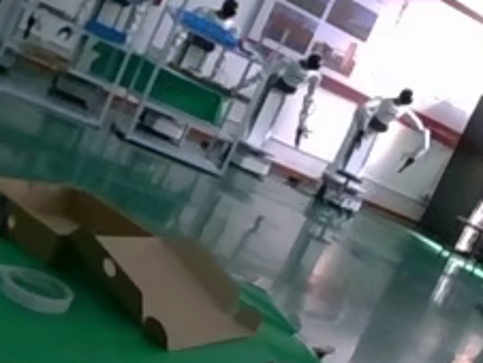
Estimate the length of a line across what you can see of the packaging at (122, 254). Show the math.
Real span ~ 42.5 cm
Edge pixels: (14, 179), (242, 338)
Span in pixels = sqrt((242 - 14)**2 + (338 - 179)**2) = 278 px
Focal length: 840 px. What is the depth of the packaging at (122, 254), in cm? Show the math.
Distance from the camera = focal length * real span / span in pixels = 840 * 42.5 / 278 = 128.4 cm
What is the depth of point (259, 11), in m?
7.956
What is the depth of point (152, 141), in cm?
682.1
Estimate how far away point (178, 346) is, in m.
1.058
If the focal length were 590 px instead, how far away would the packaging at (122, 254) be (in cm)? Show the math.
Distance from the camera = focal length * real span / span in pixels = 590 * 42.5 / 278 = 90.2 cm
